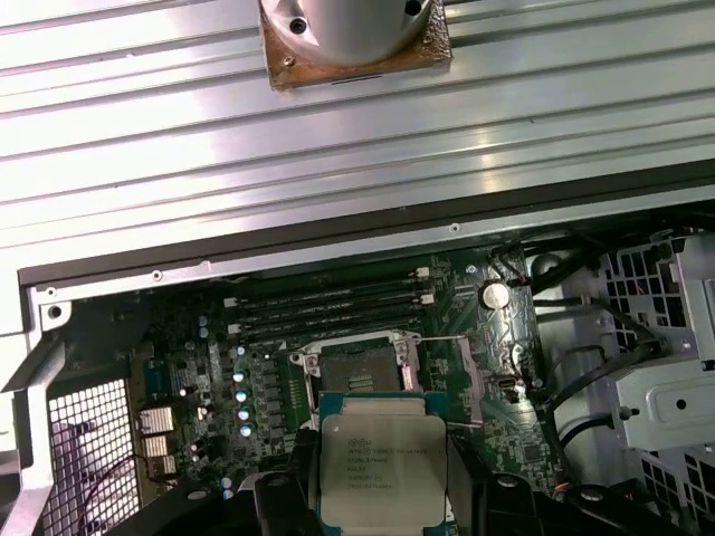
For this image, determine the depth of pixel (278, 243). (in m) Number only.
0.199
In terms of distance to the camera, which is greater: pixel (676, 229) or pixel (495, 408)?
pixel (495, 408)
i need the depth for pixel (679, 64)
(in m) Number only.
0.379
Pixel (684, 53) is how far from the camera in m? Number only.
0.380
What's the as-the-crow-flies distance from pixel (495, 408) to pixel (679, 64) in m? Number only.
0.336
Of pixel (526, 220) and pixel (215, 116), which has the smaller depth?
pixel (526, 220)
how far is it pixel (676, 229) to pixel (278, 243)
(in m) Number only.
0.253
